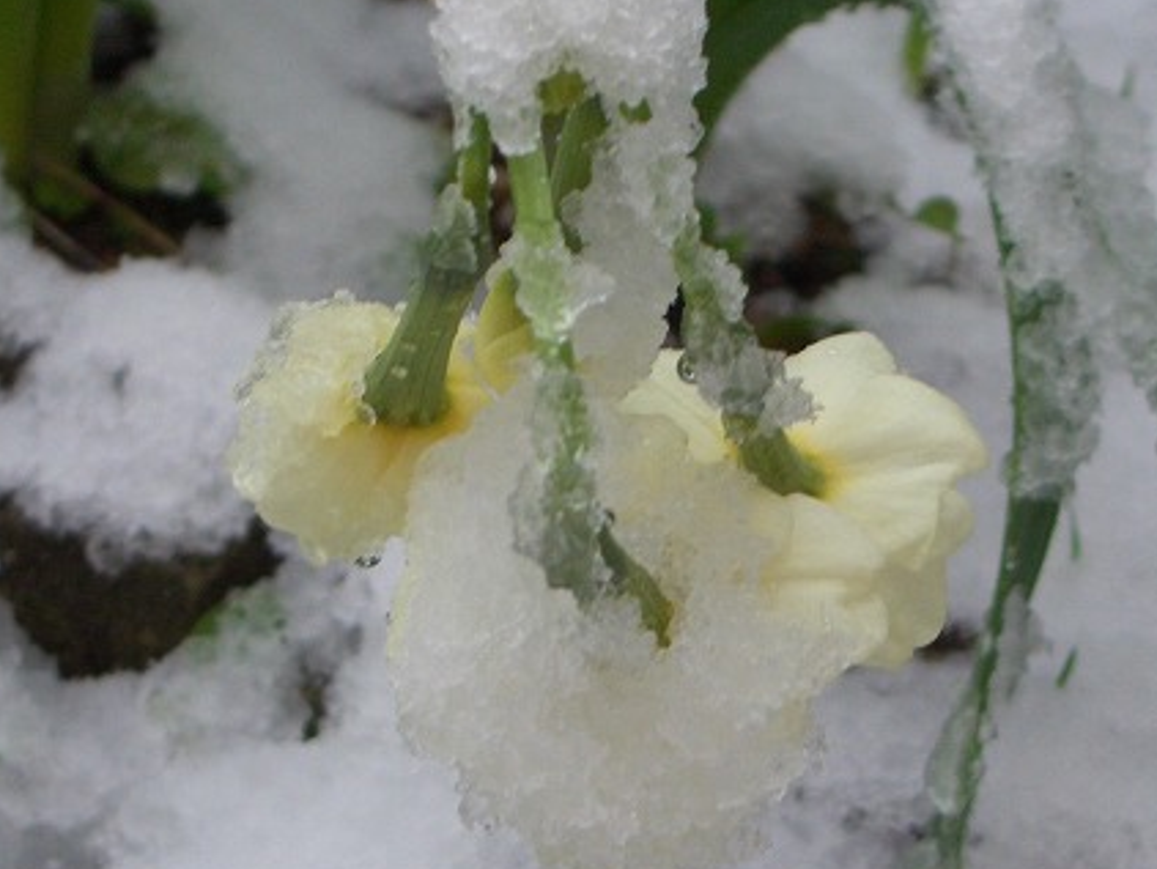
The second daffodil bloom seen at (856, 489) and the spot at (302, 461): distance?
[A] 0.064 metres
[B] 0.137 metres
[A]
For the log: distance between the spot at (708, 653) and the spot at (568, 505)?
[A] 0.026 metres
[B] 0.013 metres
[A]
Compute the depth of the second daffodil bloom seen at (856, 489) in camera coordinates.
[A] 0.500 metres
[B] 0.341 metres
[C] 0.158 metres
[D] 0.232 metres
[B]
